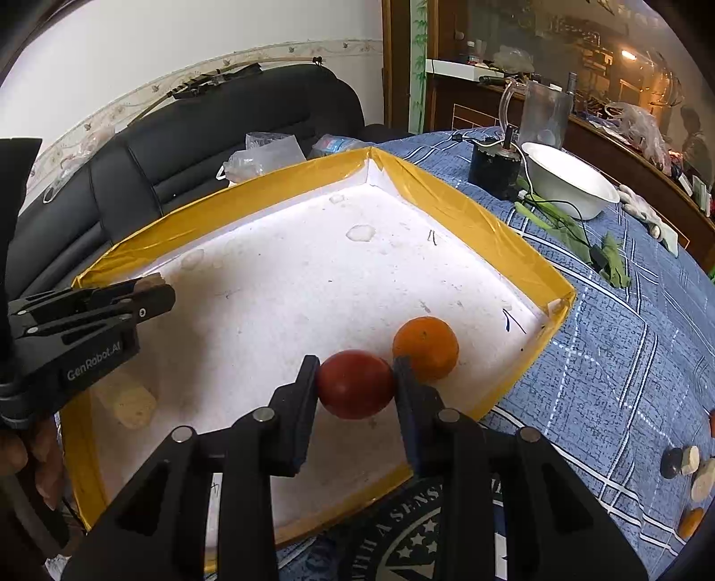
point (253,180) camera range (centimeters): 21.1
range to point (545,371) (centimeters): 14.3
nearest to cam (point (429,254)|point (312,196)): point (429,254)
